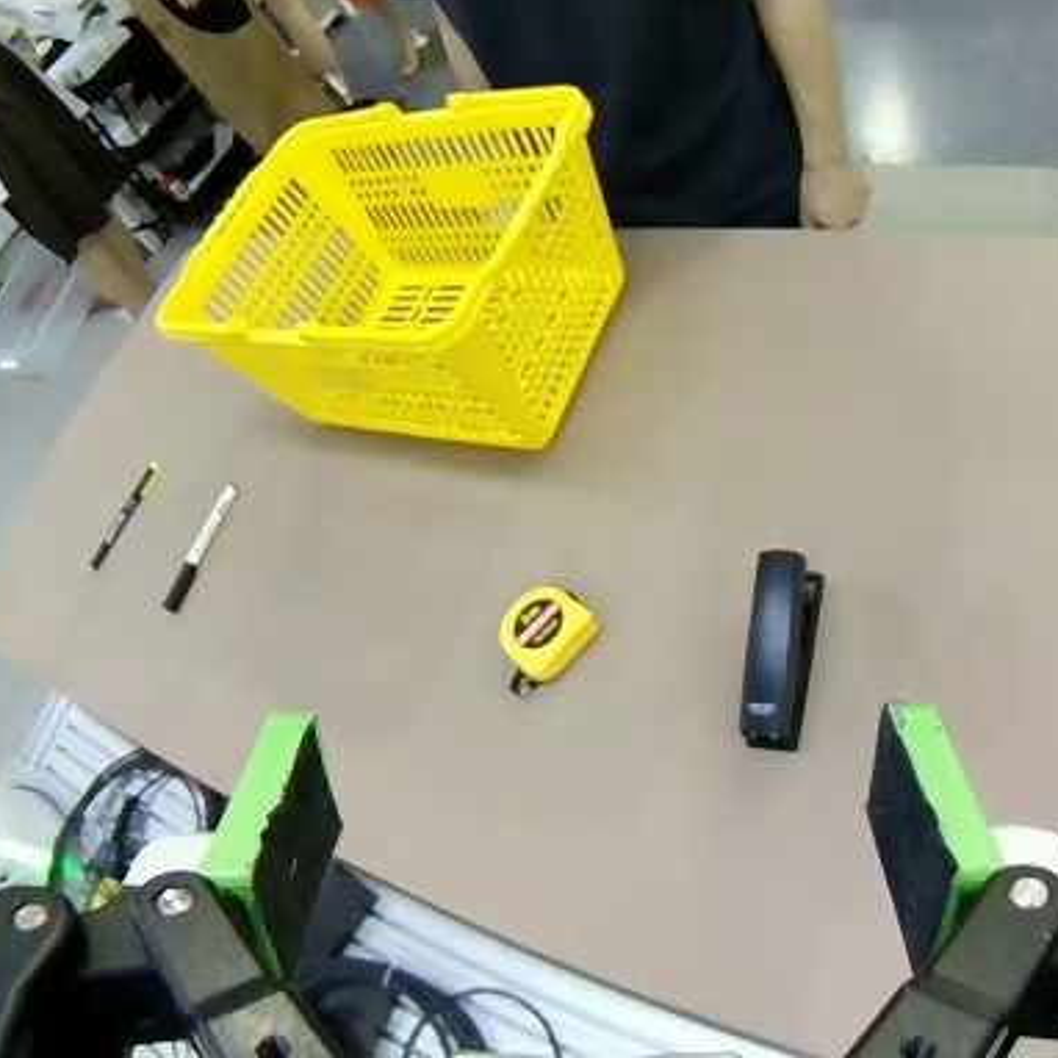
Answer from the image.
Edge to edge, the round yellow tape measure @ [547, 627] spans 0.059m.
